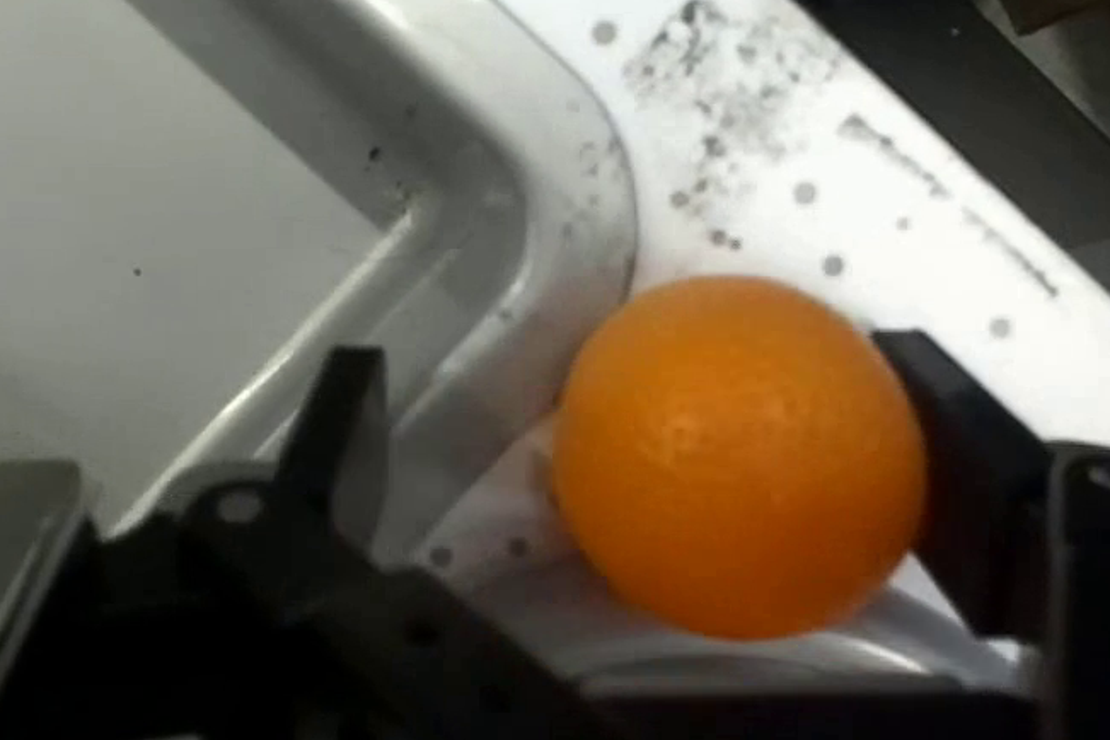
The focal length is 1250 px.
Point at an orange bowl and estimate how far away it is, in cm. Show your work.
Pixel: (739, 459)
Edges: (607, 320), (863, 599)
Apparent span = sqrt((863 - 607)**2 + (599 - 320)**2) = 379 px
True span ~ 4.3 cm
Depth = focal length * true span / apparent span = 1250 * 4.3 / 379 = 14.2 cm
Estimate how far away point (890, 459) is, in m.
0.139
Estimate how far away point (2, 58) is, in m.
0.227
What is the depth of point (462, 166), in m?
0.189
